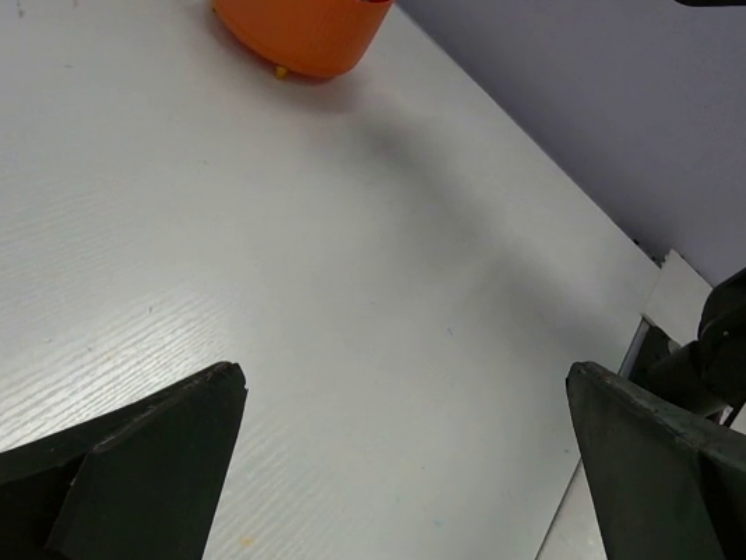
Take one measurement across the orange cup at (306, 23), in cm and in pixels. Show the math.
True size ~ 13.2 cm
Edges: (224, 23), (380, 23)
Apparent size = 380 - 224 = 156 px
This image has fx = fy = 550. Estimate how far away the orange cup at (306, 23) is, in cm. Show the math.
Depth = focal length * true size / apparent size = 550 * 13.2 / 156 = 46.5 cm
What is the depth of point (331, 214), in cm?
42.3
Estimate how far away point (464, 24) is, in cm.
73.7
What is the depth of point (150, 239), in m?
0.326
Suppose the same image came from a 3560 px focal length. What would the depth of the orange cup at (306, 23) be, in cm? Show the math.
Depth = focal length * true size / apparent size = 3560 * 13.2 / 156 = 301.2 cm
